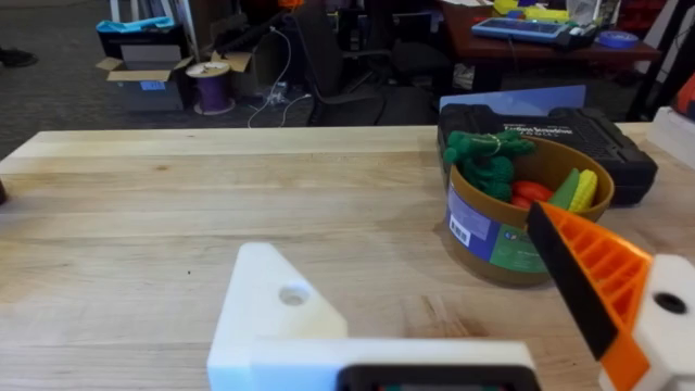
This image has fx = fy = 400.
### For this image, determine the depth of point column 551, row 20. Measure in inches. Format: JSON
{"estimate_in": 61.7}

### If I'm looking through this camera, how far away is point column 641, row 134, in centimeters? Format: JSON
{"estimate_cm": 63.2}

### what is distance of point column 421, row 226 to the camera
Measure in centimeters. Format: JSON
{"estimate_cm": 45.5}

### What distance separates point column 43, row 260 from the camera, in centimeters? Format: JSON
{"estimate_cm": 41.8}

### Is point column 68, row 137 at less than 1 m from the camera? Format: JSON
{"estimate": true}

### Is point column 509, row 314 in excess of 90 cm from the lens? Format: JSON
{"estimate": false}

